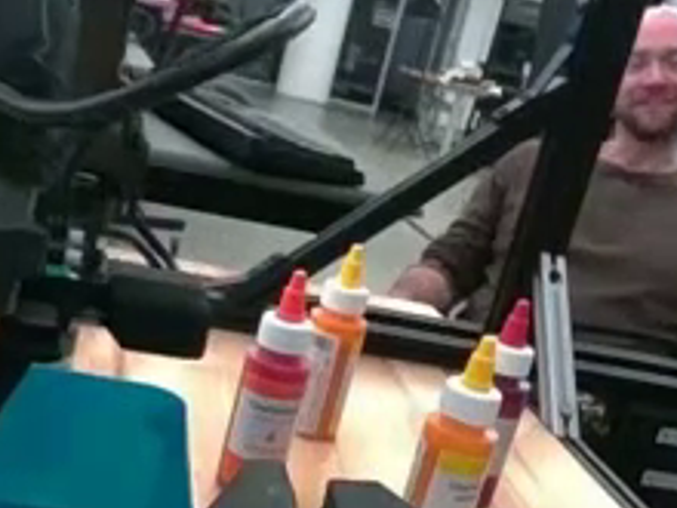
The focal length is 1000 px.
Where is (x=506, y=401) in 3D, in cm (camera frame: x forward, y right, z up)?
(56.5, 9.2, -8.3)

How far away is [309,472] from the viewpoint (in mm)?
599

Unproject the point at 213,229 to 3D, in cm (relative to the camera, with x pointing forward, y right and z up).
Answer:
(125.6, -16.0, 3.0)

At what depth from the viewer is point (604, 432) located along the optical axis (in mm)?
955

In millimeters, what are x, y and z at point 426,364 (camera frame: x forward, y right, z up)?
(879, 74, -98)

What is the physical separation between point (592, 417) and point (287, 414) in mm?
497

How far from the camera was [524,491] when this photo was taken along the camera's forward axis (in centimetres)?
63.5

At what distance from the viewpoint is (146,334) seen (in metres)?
0.364

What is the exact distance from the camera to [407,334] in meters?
0.887

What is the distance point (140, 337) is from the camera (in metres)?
0.363

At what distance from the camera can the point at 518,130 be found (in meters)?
0.861

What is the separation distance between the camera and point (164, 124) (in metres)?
1.421

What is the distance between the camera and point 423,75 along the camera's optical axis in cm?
443.4
